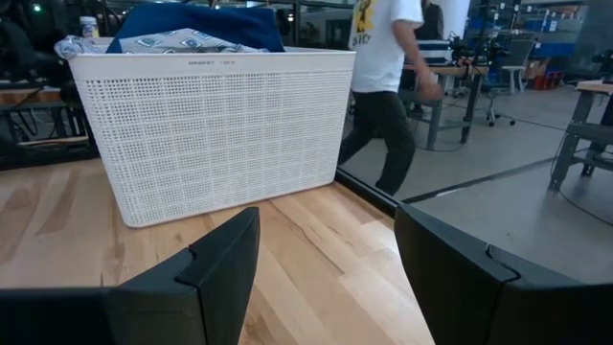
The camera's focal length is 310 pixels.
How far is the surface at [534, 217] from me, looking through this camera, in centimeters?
211.4

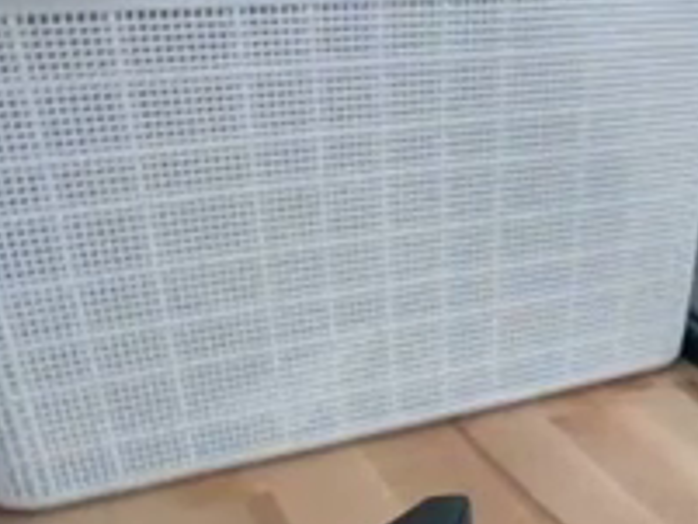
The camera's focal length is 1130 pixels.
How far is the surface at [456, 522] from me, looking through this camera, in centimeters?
9.8

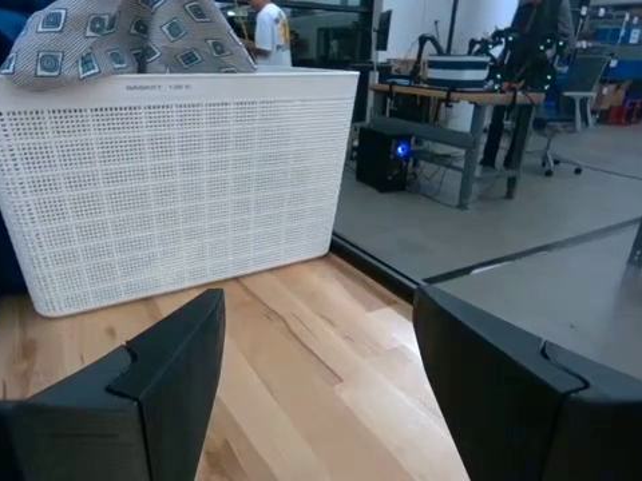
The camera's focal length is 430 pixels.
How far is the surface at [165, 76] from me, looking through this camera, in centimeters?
34.0

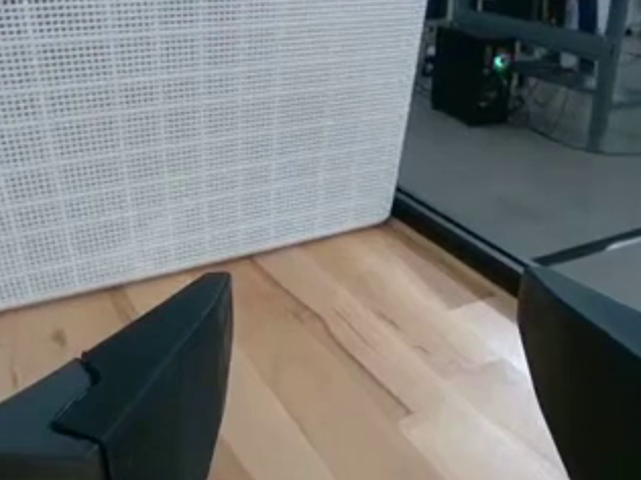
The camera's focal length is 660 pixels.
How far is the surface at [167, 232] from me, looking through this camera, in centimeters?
44.9

